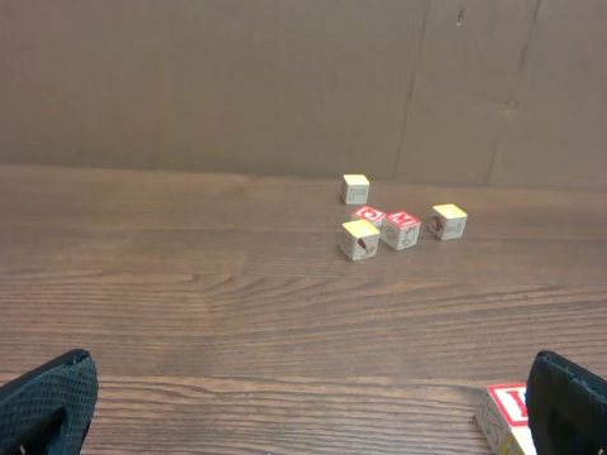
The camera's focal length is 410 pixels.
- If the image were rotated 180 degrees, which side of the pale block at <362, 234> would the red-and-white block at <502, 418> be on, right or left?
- left
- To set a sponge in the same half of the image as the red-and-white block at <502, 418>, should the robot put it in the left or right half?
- right
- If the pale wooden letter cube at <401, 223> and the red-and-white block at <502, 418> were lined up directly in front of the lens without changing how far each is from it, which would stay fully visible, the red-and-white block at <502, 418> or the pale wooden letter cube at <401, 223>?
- the red-and-white block
